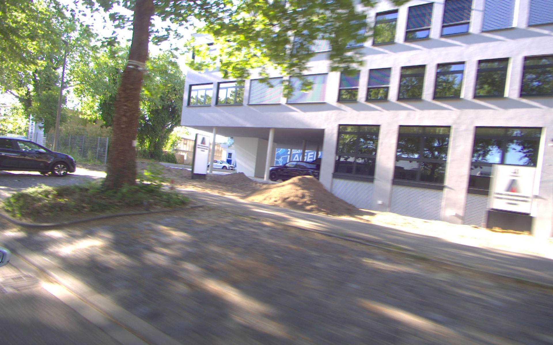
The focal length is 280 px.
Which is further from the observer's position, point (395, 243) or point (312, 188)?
point (312, 188)

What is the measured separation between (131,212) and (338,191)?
13580 millimetres

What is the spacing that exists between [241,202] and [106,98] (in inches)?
1573

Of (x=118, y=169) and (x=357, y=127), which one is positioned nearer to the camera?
(x=118, y=169)

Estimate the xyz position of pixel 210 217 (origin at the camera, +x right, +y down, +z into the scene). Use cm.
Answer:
(-169, 90, 714)

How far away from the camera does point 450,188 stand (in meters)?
14.7

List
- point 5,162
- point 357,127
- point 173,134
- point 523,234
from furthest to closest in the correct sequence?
point 173,134, point 357,127, point 5,162, point 523,234

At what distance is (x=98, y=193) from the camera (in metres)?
6.78

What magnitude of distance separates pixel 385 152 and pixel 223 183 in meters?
9.68

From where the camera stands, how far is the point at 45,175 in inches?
506

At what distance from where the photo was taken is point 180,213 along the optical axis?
7.21 meters

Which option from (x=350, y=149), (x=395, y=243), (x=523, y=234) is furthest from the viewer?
(x=350, y=149)

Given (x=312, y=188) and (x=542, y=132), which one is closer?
(x=312, y=188)

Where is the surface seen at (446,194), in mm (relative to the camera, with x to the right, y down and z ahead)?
(8812, 723, 14813)

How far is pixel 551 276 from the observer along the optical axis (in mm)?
4818

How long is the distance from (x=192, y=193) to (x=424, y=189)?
1217cm

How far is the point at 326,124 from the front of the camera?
60.5 feet

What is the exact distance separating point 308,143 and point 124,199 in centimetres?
2133

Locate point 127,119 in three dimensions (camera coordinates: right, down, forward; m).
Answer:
(-3.68, -1.43, 6.95)

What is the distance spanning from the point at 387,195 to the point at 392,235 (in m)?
10.1

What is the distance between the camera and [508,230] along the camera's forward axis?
1021 centimetres

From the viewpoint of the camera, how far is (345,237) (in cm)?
609

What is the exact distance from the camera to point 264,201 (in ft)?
34.6
